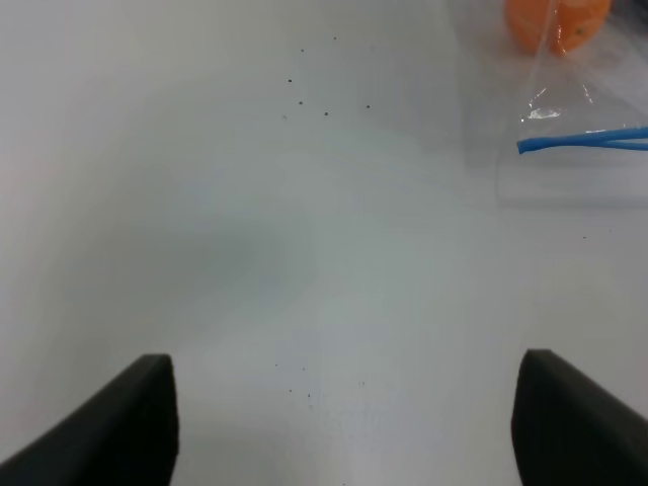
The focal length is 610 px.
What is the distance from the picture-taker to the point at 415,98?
49.1 cm

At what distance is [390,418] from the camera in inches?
13.99

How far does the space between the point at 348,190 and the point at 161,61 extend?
0.21 m

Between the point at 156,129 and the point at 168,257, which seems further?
the point at 156,129

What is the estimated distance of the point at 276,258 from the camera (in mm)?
415

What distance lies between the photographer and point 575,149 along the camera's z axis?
0.46 m

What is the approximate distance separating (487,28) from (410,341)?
300mm

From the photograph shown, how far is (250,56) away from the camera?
1.718ft

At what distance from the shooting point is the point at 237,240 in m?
0.42

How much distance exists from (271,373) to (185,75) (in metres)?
0.27

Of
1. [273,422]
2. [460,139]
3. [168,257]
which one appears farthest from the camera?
[460,139]

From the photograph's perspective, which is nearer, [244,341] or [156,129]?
[244,341]

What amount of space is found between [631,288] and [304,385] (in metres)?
0.22

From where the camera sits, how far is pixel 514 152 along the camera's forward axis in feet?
1.50

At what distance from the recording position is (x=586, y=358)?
371 millimetres

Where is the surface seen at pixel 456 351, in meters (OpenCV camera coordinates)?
(0.081, 0.068, 0.376)

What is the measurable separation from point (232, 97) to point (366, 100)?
0.11 metres

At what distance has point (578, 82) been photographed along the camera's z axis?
0.49 meters

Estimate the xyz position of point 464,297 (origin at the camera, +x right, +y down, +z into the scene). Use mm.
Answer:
(91, 37, 395)

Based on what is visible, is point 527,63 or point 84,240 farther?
point 527,63

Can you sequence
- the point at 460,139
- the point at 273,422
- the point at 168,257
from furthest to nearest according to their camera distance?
the point at 460,139 > the point at 168,257 > the point at 273,422

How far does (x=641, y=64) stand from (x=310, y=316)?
1.138 feet

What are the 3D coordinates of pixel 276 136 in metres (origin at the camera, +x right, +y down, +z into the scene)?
(-0.035, -0.080, 0.475)
